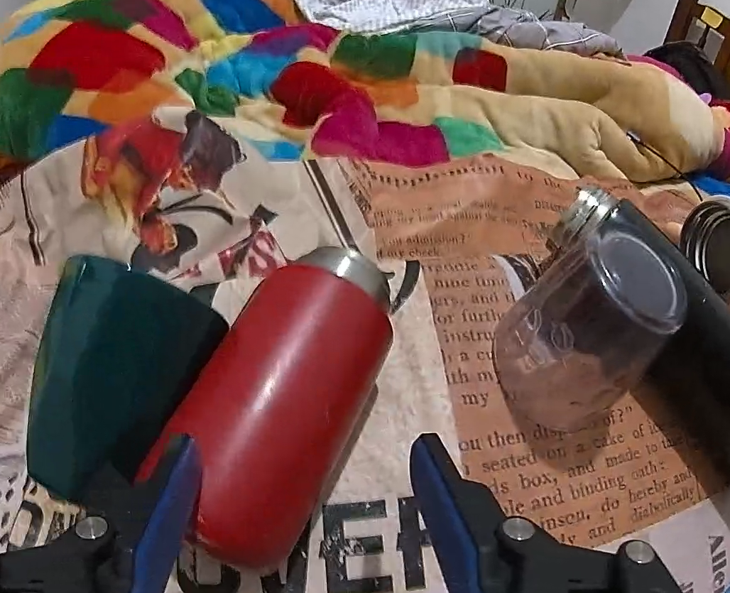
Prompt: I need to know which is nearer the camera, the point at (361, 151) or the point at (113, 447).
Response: The point at (113, 447).

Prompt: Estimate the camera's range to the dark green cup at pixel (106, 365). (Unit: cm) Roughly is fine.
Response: Approx. 12 centimeters.

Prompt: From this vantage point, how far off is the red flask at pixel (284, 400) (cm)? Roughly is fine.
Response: Approx. 13 centimeters.

